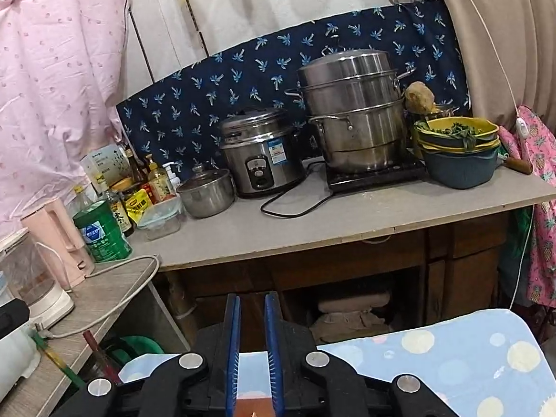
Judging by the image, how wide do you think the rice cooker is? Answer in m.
0.230 m.
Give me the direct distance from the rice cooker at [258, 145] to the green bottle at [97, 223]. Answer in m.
0.528 m.
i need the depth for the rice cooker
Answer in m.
0.861 m.
